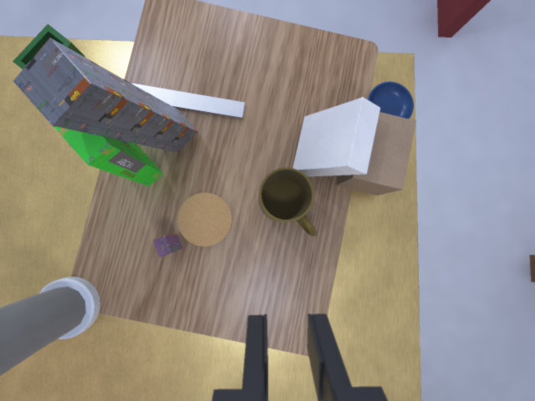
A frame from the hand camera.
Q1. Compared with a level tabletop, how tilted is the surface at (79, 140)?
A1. 0 deg

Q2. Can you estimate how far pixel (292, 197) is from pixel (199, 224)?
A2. 160 mm

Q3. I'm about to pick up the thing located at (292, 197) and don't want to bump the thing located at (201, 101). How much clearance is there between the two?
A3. 113 mm

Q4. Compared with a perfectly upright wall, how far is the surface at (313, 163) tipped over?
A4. 28 deg

